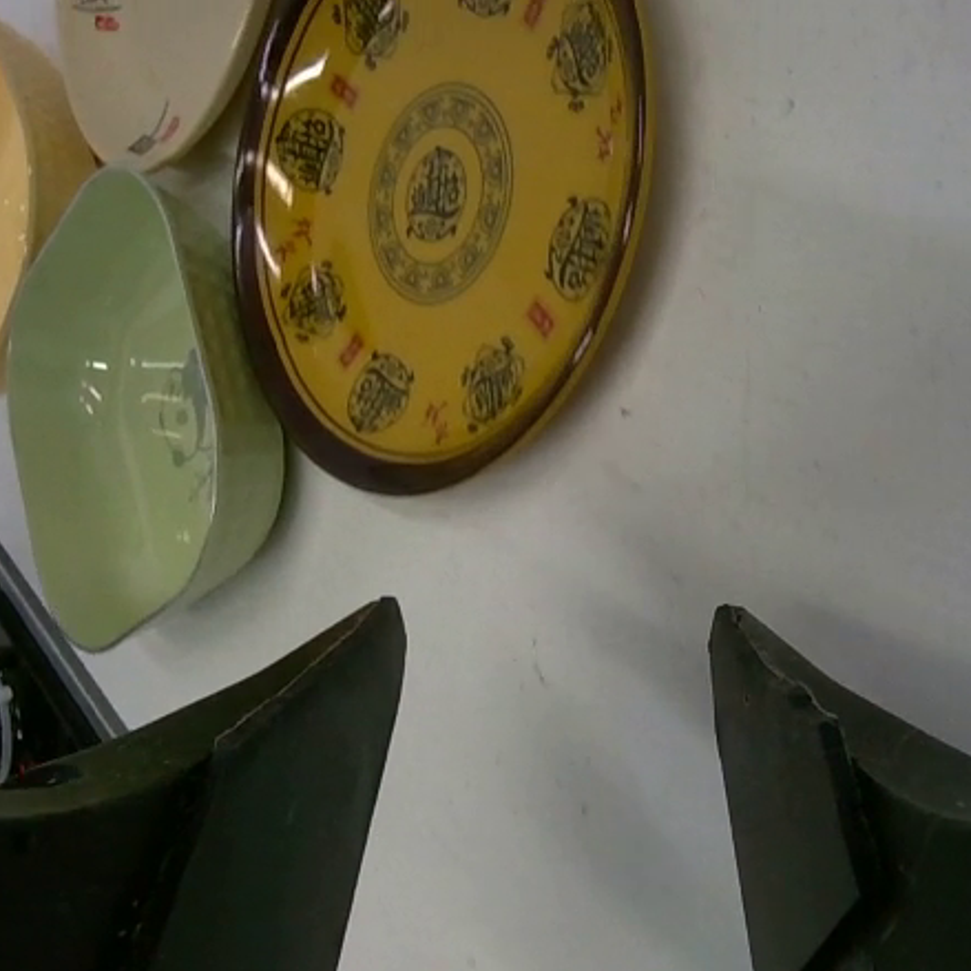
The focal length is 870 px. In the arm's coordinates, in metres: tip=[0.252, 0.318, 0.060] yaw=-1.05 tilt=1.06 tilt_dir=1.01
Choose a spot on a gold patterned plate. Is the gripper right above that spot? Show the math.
Gold patterned plate: pixel (445, 164)
Going straight down, the gripper lands at: (696, 609)
Error right in the picture ≈ -0.071 m
Error up in the picture ≈ 0.109 m
Picture right, in the arm's axes = (cos(yaw), sin(yaw)) = (cos(-1.05), sin(-1.05)) = (0.498, -0.867)
Picture up, in the arm's axes = (-sin(yaw), cos(yaw)) = (0.867, 0.498)
Move = error right · picture right + error up · picture up = -0.071 · (0.498, -0.867) + 0.109 · (0.867, 0.498) = (0.059, 0.116) m
New position = tip + move = (0.252, 0.318) + (0.059, 0.116) = (0.311, 0.434) m
Distance to move = √(0.059² + 0.116²) = 0.130 m
Lined up (within 0.02 m)? 0.130 ≥ 0.02, so no
